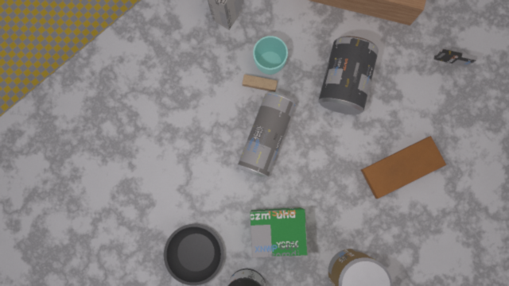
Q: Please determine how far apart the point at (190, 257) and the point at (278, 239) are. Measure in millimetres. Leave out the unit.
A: 165
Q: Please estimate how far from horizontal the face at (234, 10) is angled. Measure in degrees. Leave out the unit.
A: 90
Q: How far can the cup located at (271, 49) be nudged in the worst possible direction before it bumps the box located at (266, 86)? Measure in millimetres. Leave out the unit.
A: 7
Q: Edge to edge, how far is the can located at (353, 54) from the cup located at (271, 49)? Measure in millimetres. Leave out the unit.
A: 67
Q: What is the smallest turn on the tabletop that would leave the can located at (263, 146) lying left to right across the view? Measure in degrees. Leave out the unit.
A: 69
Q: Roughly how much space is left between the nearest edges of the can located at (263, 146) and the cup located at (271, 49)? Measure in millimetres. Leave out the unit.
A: 32
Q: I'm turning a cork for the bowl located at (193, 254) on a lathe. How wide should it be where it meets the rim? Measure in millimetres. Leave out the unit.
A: 86
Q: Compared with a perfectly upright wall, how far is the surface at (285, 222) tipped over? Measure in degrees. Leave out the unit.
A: 90
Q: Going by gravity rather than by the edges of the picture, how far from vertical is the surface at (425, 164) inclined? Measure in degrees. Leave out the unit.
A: 90
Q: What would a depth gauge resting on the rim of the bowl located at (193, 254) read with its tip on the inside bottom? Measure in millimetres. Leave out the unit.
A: 24
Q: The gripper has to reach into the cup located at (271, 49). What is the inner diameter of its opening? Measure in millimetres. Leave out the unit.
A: 51
